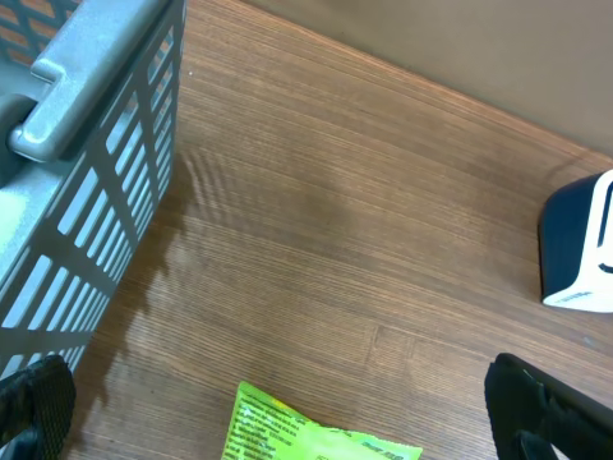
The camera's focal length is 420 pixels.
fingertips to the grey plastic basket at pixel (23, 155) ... 9.6 cm
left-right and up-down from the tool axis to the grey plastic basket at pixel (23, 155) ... left by 7.5 cm, up by 3.9 cm
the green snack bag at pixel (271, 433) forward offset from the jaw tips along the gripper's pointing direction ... 13.9 cm
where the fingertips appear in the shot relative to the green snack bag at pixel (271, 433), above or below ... above
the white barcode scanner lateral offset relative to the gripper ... right by 28.6 cm
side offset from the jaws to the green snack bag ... left by 0.8 cm
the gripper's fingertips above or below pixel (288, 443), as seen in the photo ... above
